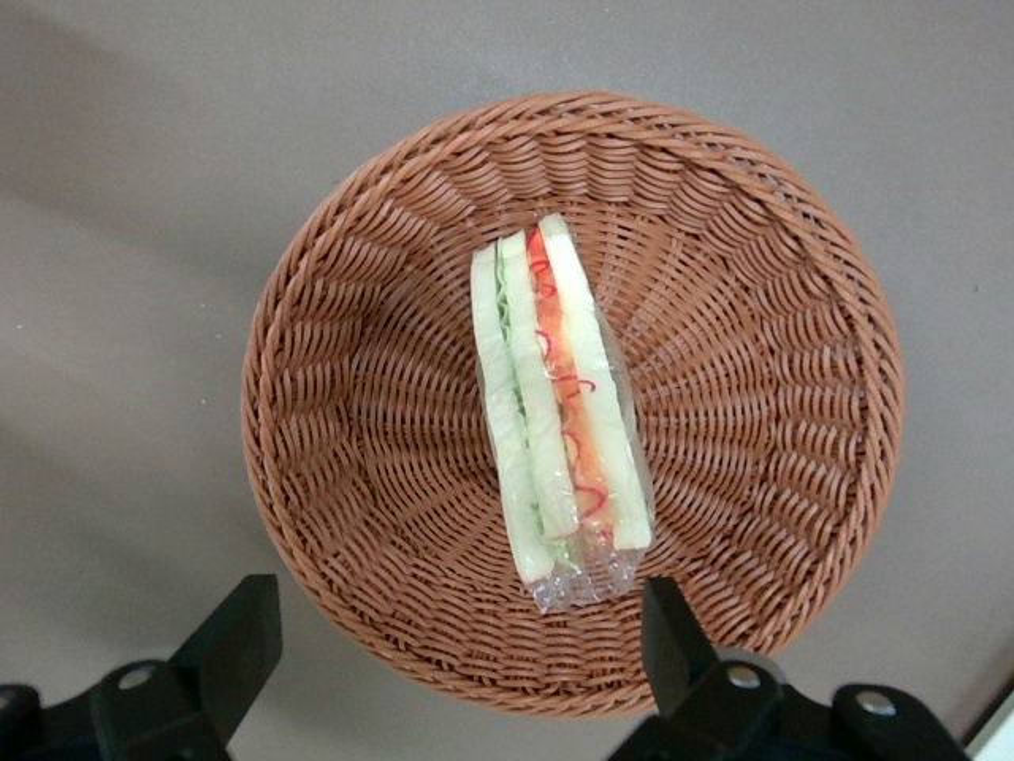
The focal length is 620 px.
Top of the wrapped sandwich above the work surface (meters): 0.134
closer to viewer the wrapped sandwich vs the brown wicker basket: wrapped sandwich
